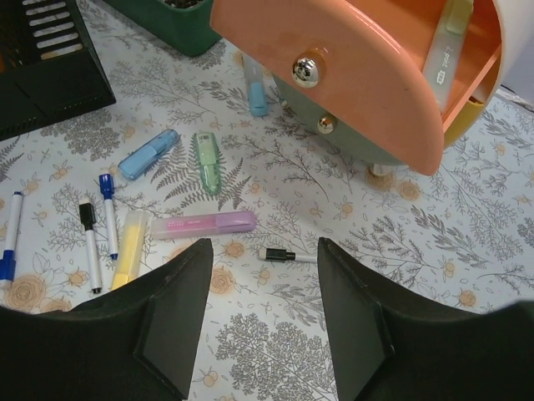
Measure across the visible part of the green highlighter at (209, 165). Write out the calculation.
True span ≈ 8.5 cm
Edges: (202, 132), (216, 195)
Span in pixels = √((216 - 202)² + (195 - 132)²) = 65 px
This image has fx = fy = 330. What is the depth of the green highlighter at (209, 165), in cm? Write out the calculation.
Depth = focal length × true span / span in pixels = 330 × 8.5 / 65 = 43.2 cm
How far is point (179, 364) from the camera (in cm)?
9.5
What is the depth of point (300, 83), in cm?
22.2
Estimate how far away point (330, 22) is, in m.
0.192
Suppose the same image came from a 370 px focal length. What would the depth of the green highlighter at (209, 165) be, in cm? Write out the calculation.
Depth = focal length × true span / span in pixels = 370 × 8.5 / 65 = 48.4 cm
